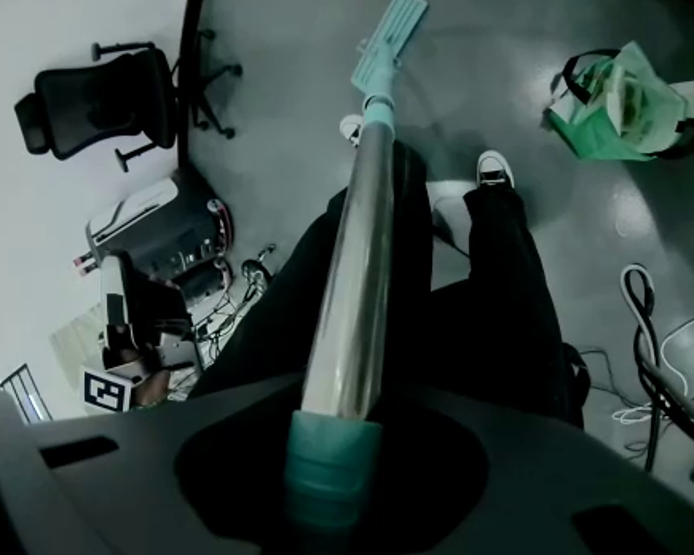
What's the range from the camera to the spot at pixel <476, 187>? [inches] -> 25.3 in
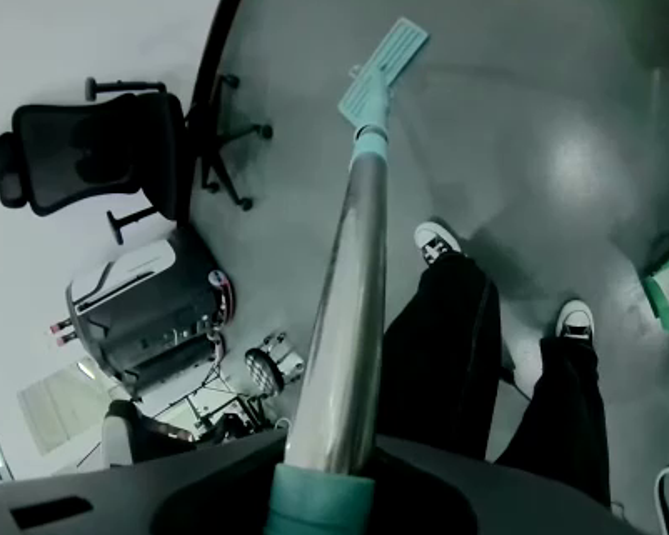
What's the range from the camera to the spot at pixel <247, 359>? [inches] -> 54.5 in
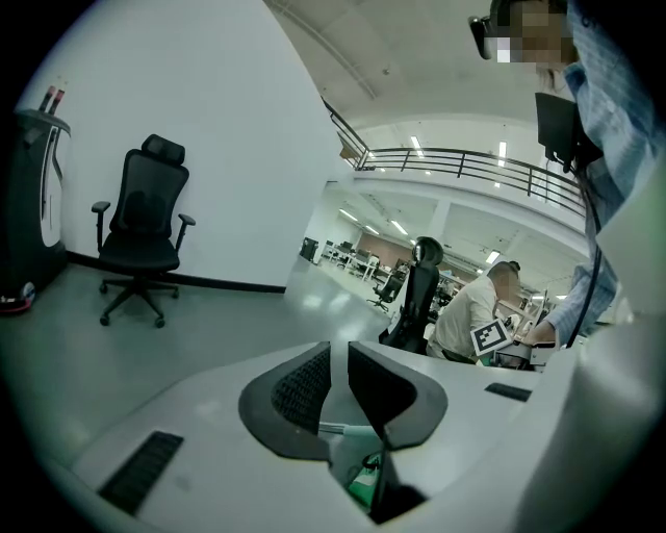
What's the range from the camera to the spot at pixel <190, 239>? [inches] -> 41.3 in
